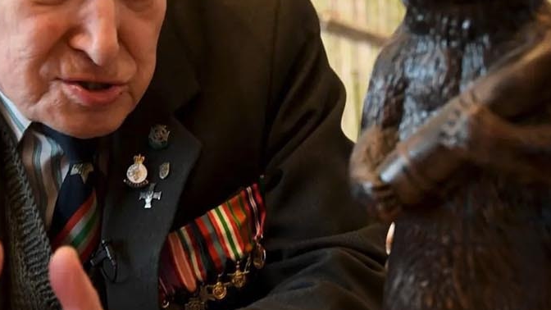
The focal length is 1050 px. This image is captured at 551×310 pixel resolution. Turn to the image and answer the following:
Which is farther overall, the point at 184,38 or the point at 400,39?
the point at 184,38

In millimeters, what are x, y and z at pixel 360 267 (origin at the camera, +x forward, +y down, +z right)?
(982, 105, 78)

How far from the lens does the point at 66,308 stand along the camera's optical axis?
696 mm

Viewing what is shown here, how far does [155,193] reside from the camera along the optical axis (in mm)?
1073

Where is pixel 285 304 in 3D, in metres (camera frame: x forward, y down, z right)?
(0.93, 0.13, 0.01)

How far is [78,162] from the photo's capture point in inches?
43.6

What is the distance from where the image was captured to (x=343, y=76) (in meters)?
2.89

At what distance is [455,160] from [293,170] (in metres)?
0.45

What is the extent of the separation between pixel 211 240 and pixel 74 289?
1.32ft

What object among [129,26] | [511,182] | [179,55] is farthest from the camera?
[179,55]

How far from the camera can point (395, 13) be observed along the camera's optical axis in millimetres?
2922

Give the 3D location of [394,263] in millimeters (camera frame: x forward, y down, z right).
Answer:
(734, 75, 82)

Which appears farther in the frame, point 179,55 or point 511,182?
point 179,55

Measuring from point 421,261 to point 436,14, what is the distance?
164 millimetres

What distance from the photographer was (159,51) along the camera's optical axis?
1144mm

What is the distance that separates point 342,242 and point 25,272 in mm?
353

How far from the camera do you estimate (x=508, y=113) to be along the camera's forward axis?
65cm

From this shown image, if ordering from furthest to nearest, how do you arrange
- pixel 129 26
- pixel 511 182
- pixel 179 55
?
pixel 179 55 > pixel 129 26 > pixel 511 182

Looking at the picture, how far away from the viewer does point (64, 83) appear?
989mm

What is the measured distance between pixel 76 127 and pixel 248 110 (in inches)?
7.8

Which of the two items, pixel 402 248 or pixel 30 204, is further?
pixel 30 204

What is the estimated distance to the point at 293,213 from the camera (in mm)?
1072

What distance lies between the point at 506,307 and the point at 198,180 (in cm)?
46
